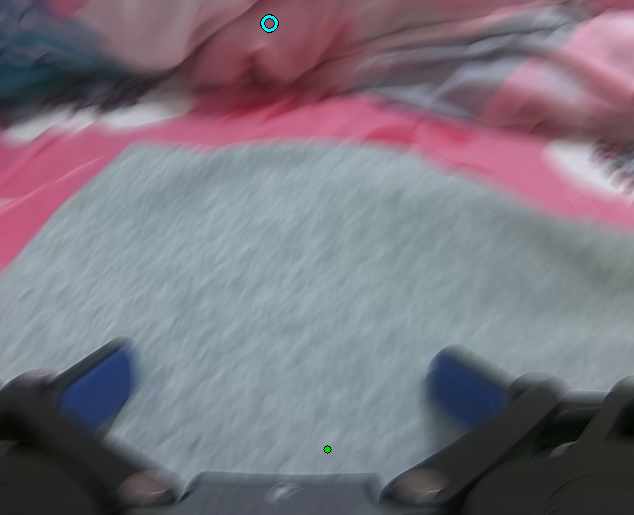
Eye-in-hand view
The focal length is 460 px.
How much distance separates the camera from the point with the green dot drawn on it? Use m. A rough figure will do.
~0.13 m

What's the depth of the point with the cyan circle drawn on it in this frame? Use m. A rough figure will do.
~0.37 m

